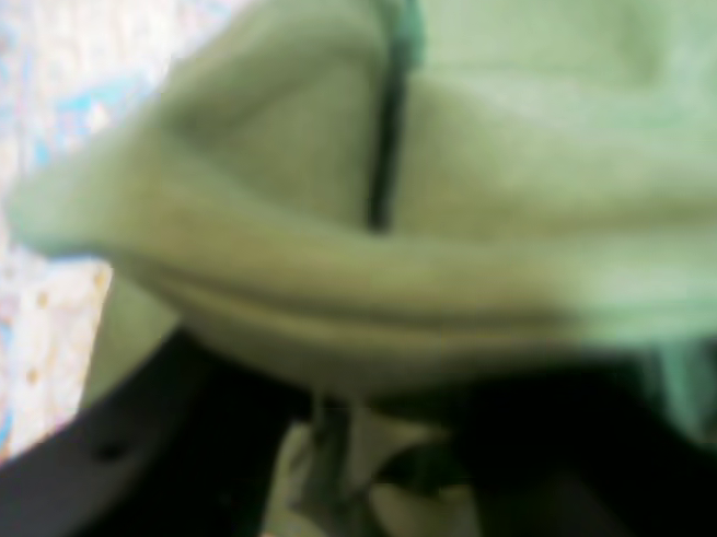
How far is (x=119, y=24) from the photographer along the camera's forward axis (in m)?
0.276

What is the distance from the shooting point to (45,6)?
0.979 ft

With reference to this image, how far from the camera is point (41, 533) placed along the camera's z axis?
48 millimetres

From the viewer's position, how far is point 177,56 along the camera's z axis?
258 mm

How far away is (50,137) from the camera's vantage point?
28.1 centimetres

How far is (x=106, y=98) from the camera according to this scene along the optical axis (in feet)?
0.890

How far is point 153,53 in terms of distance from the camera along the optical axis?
0.264 m

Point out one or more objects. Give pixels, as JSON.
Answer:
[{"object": "t-shirt", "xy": [502, 176]}]

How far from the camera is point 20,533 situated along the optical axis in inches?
1.90
